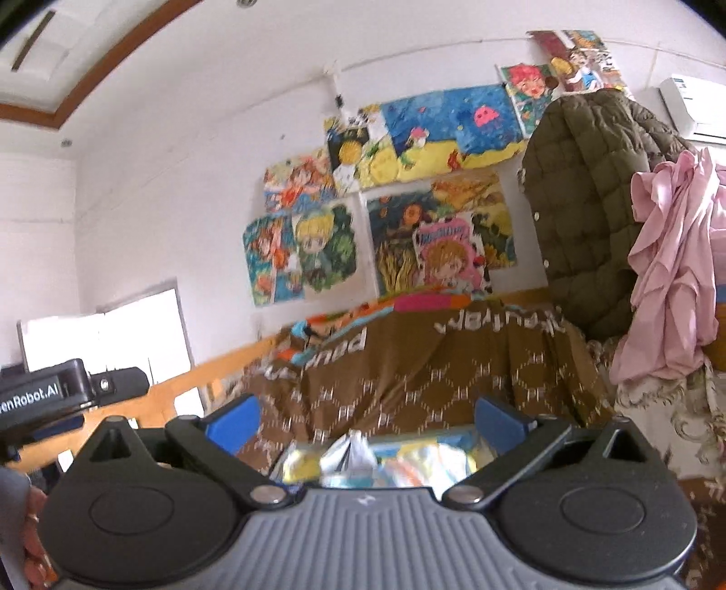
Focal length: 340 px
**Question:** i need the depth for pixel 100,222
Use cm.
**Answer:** The estimated depth of pixel 100,222 from the camera is 174.4cm.

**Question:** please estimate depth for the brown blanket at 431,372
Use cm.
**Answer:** The distance from the camera to the brown blanket at 431,372 is 72.3cm.

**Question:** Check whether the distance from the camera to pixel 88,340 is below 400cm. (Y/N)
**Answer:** Y

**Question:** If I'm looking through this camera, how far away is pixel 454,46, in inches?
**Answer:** From the lens, pixel 454,46 is about 42.3in away.

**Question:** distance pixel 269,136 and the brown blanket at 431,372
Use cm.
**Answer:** The straight-line distance between pixel 269,136 and the brown blanket at 431,372 is 127.2cm.

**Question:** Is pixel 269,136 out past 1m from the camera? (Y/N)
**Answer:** Y

